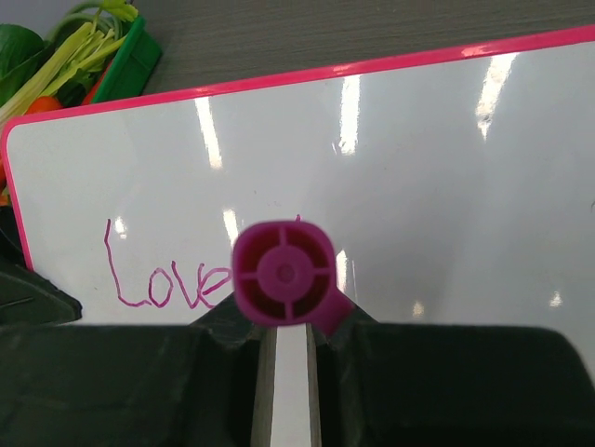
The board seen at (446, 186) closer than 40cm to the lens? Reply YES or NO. YES
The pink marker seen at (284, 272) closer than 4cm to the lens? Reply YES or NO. NO
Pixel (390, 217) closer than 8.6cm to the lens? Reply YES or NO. NO
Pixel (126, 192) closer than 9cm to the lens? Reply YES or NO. NO
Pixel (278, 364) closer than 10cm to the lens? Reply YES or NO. NO
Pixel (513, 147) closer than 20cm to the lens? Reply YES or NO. YES
